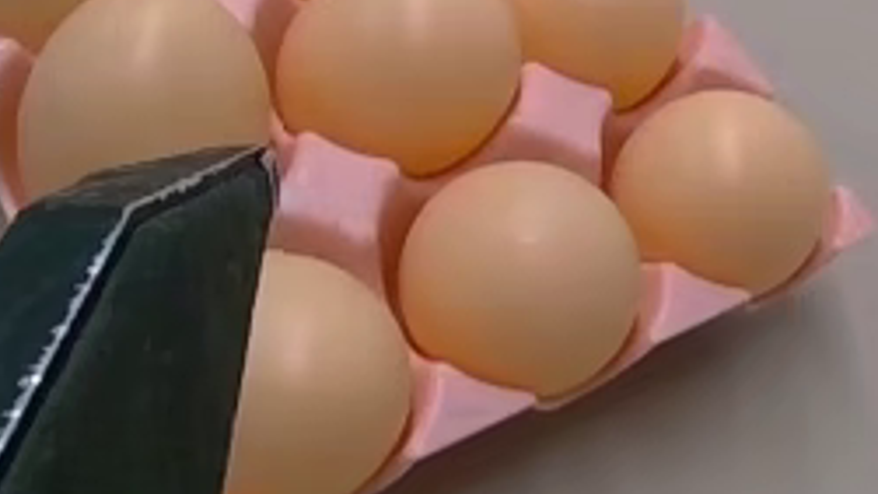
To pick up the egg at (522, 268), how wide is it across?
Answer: about 3.8 cm
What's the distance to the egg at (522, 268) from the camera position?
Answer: about 20.9 cm
